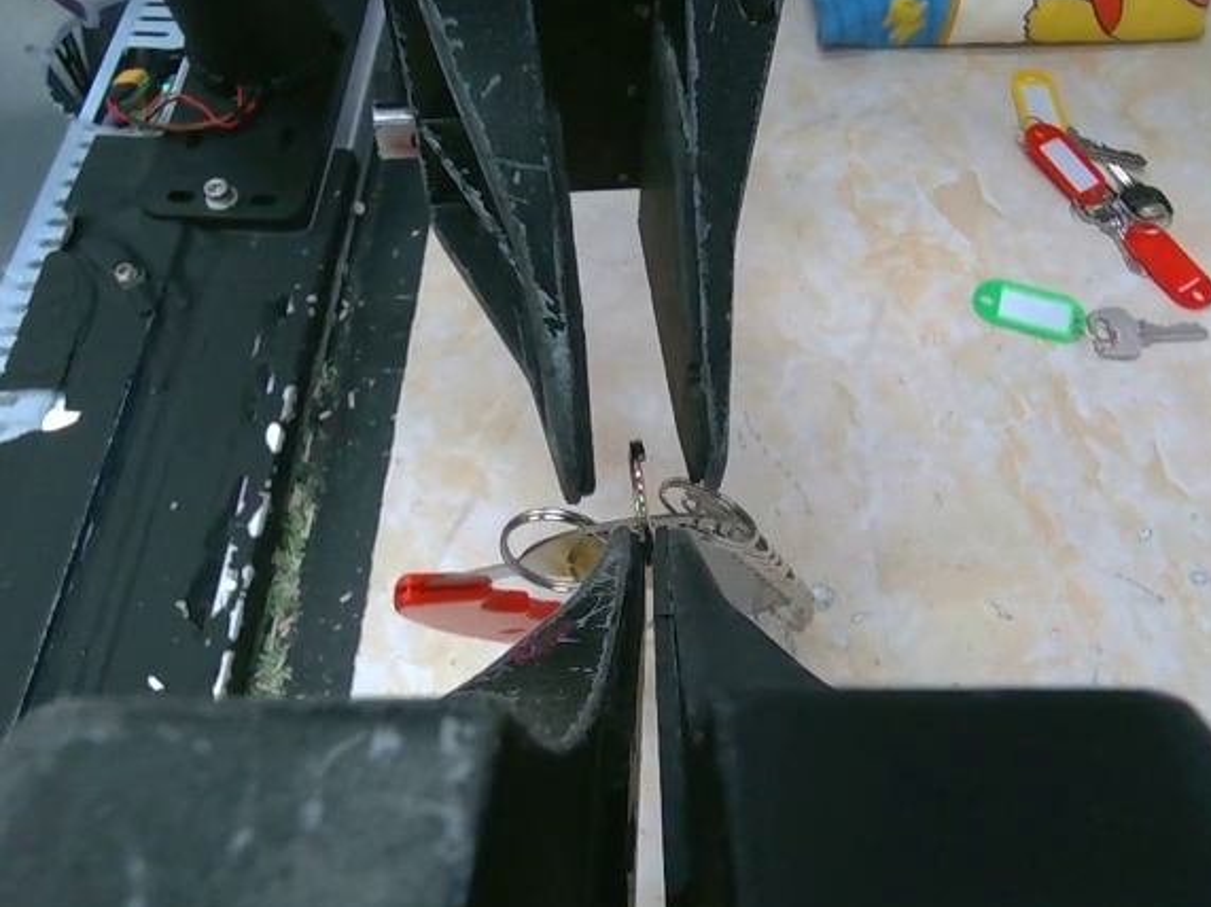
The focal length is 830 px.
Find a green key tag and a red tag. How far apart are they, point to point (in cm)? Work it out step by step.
Green key tag: at (1010, 306), depth ≈ 35.8 cm
Red tag: at (1152, 246), depth ≈ 37.1 cm
Gap across the image ≈ 7.6 cm
Depth gap = 37.1 − 35.8 = 1.3 cm
Straight-line distance = √(gap across the image² + depth gap²) = √(7.6² + 1.3²) = 7.7 cm
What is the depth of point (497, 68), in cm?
12.3
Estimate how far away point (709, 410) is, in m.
0.14
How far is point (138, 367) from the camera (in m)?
0.33
